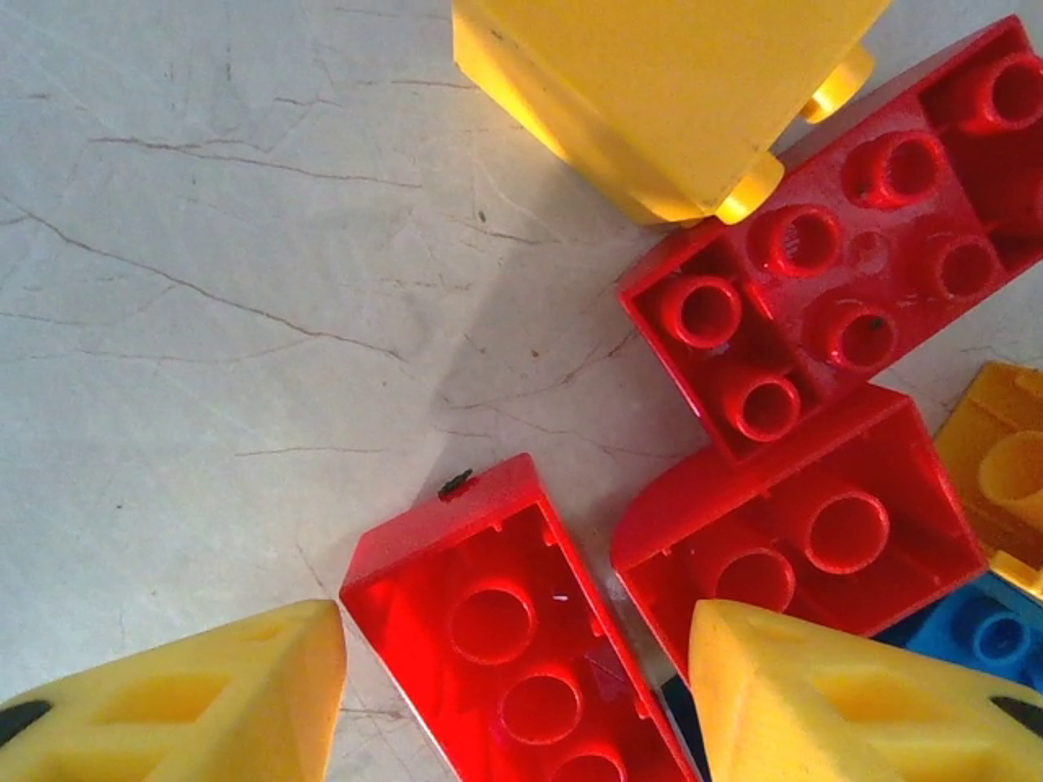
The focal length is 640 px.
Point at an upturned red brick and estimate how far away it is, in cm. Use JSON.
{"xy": [506, 652], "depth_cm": 9.4}
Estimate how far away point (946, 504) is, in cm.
9.3
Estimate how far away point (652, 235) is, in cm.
10.4
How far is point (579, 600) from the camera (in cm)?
10.0
